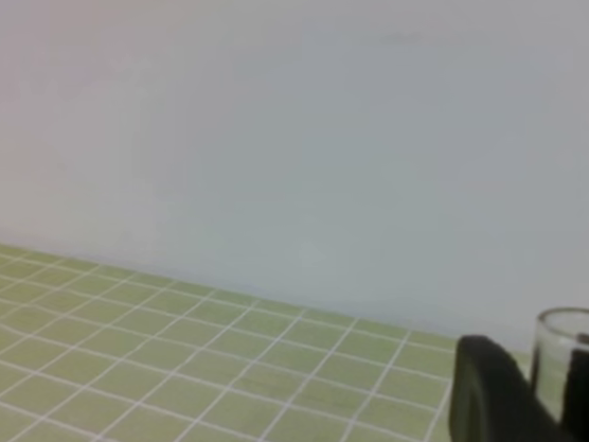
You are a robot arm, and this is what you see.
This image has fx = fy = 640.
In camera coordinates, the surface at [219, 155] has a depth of 22.7 inches.
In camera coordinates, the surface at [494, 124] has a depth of 18.6 inches.
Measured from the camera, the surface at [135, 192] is 24.8 inches away.
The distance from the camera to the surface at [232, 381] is 18.3 inches.
